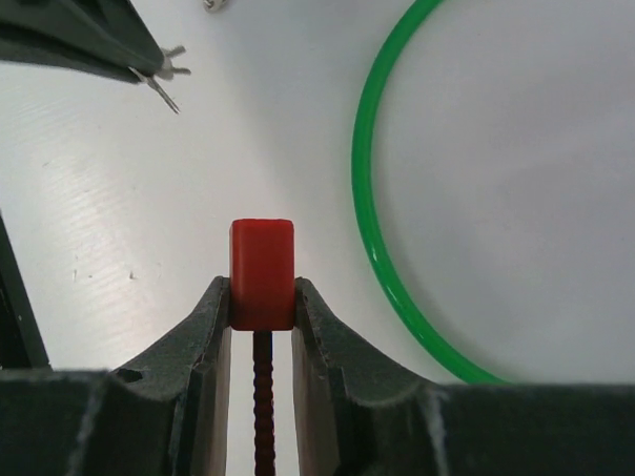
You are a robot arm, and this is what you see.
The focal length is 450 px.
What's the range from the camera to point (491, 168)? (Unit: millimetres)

about 288mm

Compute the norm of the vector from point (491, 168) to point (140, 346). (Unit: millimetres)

about 242mm

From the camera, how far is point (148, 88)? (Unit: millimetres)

about 288mm

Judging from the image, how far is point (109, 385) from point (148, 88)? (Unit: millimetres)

about 289mm

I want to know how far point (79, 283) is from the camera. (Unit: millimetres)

about 275mm

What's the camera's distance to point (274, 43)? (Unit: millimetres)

about 293mm

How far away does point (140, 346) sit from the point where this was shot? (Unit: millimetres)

about 272mm

